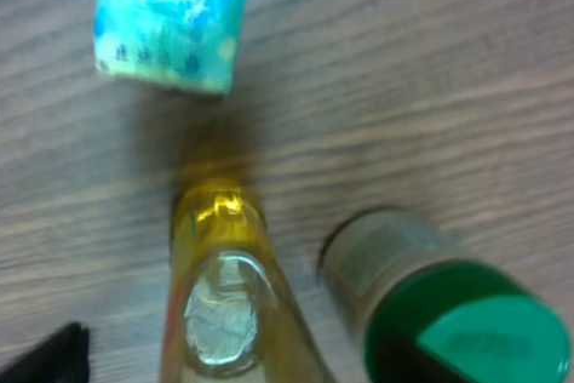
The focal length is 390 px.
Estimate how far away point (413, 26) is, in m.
0.175
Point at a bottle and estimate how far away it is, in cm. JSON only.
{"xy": [437, 312], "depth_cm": 12.5}
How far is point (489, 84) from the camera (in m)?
0.188
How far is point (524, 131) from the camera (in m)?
0.198
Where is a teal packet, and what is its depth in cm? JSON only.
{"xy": [166, 28], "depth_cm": 14.0}
